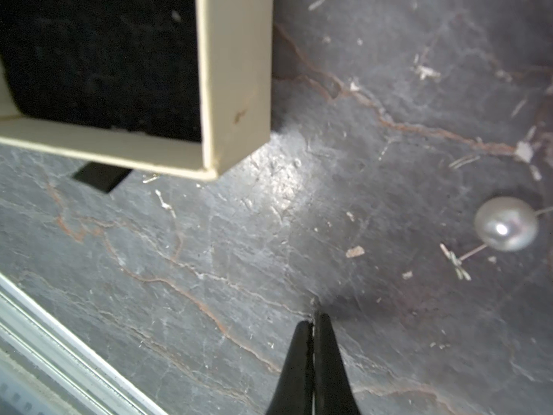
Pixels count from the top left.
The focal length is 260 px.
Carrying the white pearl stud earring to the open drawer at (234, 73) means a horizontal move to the left in the frame.
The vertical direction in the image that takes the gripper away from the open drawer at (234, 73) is down.
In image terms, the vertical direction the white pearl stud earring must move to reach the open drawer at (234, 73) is up.
